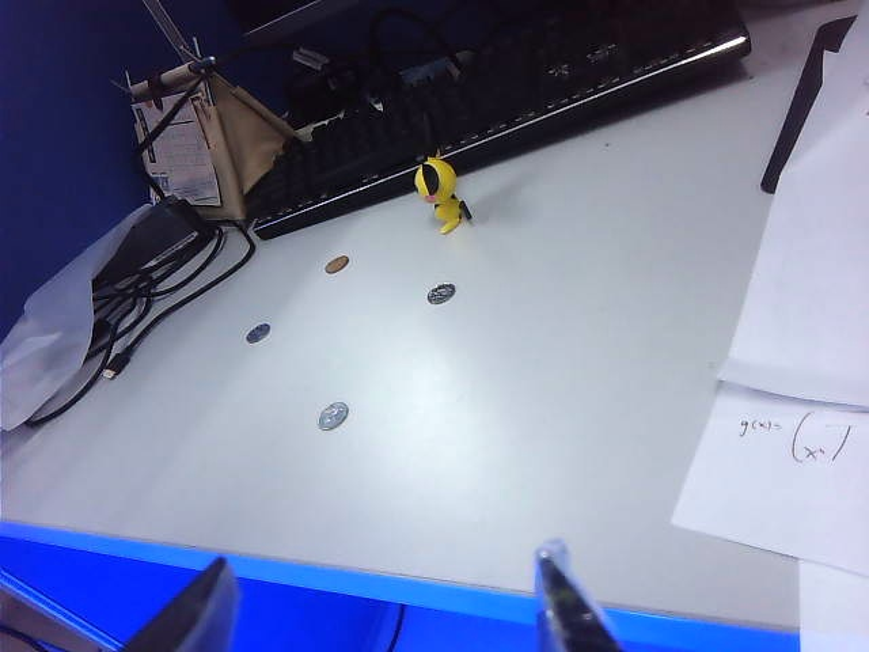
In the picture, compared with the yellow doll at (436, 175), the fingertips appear lower.
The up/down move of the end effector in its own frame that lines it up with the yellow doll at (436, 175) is 5 centimetres down.
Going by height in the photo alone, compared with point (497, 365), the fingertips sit lower.
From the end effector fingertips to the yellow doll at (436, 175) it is 35 centimetres.
